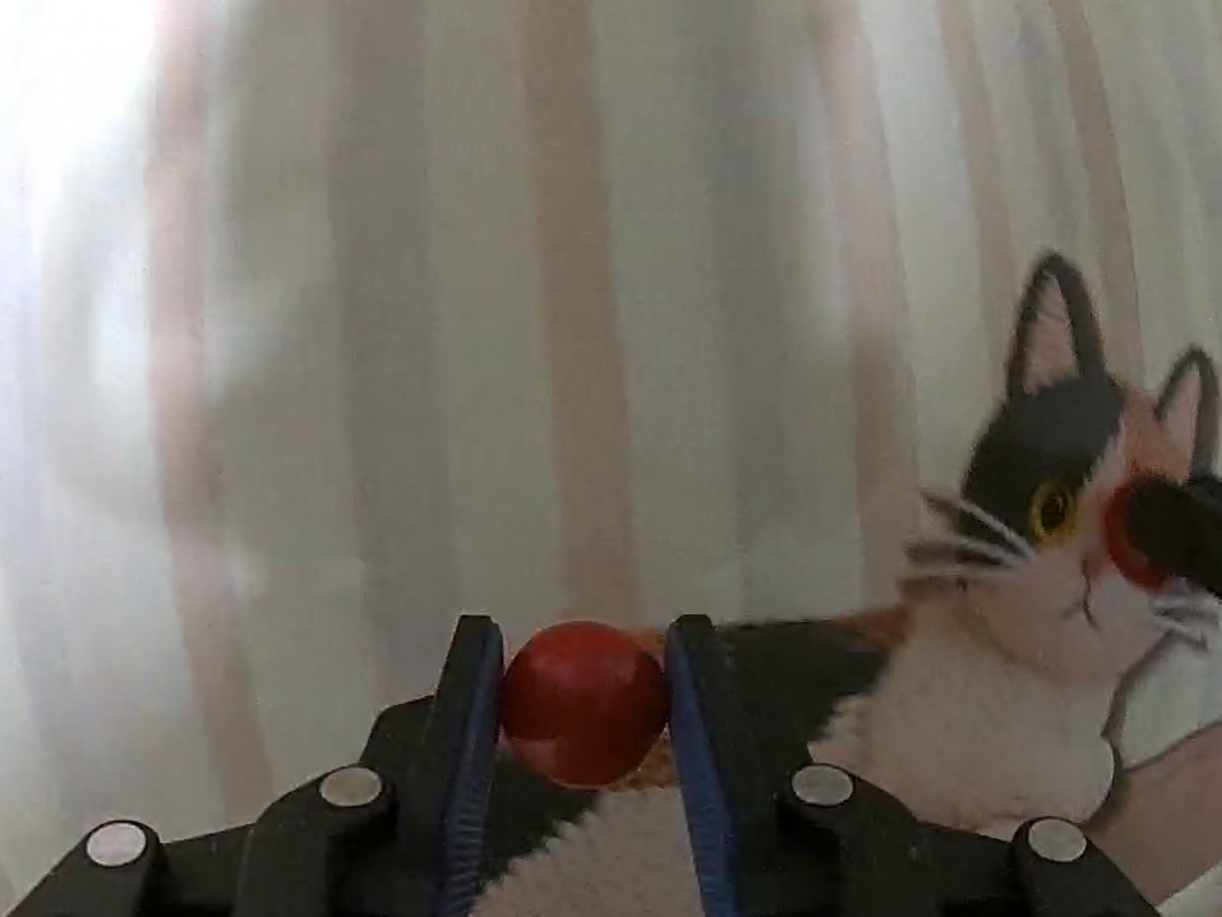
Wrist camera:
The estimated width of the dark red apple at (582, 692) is 1 in.
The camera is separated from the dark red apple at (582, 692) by 4 in.
